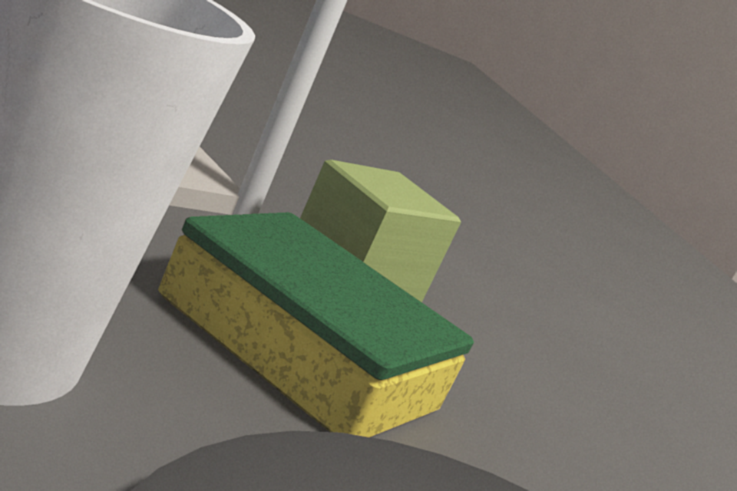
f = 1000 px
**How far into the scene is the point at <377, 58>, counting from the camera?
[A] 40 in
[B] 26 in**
A

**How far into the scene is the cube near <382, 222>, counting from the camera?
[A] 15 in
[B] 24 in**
A

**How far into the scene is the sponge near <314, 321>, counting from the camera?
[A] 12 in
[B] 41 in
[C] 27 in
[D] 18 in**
A

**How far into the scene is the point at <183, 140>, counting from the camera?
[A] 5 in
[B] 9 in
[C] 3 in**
B

